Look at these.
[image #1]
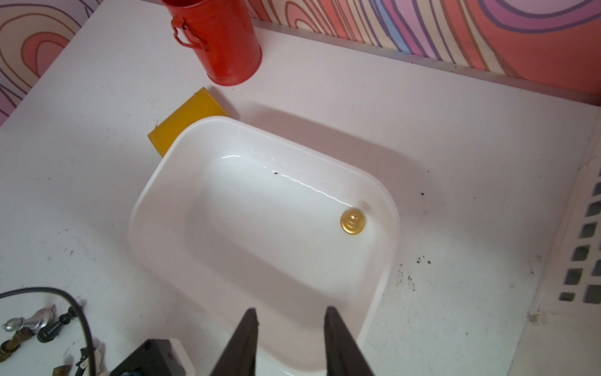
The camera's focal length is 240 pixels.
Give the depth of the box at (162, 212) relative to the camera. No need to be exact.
around 279mm
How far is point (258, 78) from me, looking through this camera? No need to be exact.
around 362mm
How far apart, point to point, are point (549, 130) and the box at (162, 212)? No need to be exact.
around 452mm
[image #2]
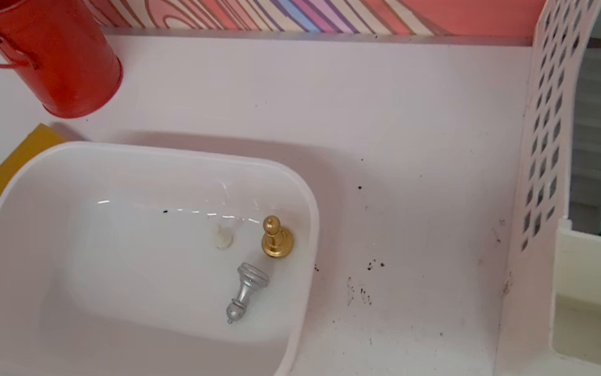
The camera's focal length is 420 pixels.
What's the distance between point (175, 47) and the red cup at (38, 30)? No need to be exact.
around 140mm
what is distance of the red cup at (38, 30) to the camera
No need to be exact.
around 378mm
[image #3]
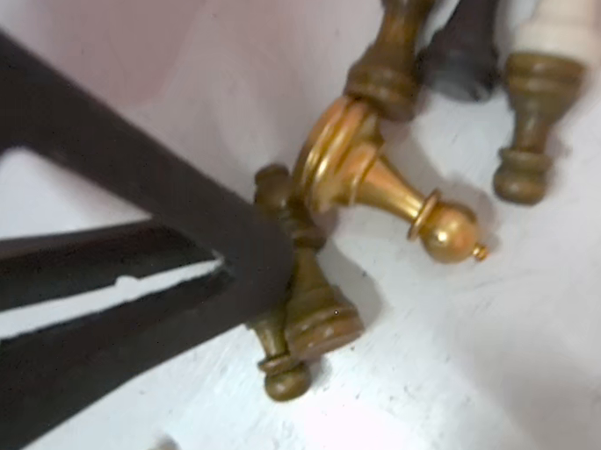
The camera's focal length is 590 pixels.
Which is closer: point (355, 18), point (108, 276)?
point (108, 276)
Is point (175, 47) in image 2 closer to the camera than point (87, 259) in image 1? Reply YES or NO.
NO
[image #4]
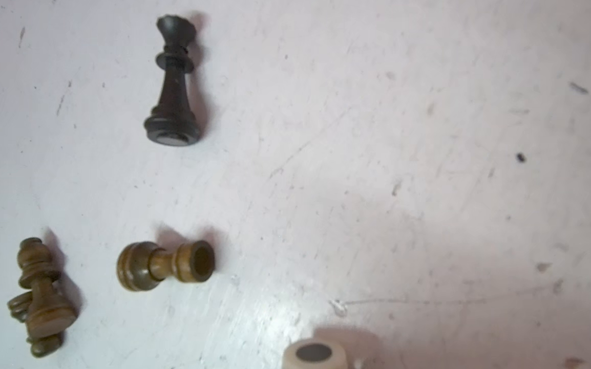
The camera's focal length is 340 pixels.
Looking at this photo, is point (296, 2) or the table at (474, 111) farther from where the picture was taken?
point (296, 2)
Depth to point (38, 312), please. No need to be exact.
around 147mm
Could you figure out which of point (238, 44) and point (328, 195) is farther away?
point (238, 44)
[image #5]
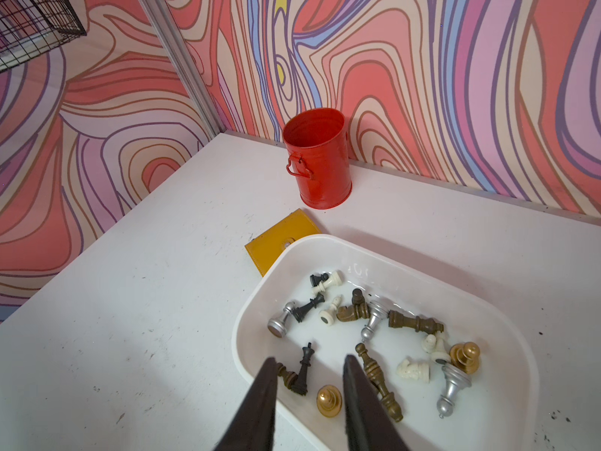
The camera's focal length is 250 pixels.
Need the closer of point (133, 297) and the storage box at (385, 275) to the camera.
the storage box at (385, 275)
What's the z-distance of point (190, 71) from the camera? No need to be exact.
around 620mm
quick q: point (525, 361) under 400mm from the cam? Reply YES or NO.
YES
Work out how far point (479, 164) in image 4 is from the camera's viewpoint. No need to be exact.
around 86mm
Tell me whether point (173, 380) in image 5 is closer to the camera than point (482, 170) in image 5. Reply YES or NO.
YES
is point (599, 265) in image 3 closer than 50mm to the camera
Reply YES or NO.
NO
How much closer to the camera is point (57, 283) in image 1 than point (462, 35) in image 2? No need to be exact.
157mm
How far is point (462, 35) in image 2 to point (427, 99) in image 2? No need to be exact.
around 107mm
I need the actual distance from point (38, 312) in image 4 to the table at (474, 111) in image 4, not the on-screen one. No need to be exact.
around 178mm
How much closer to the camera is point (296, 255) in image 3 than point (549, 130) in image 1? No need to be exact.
138mm
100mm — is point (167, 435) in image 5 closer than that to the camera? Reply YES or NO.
NO
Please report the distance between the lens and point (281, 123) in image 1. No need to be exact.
around 329mm
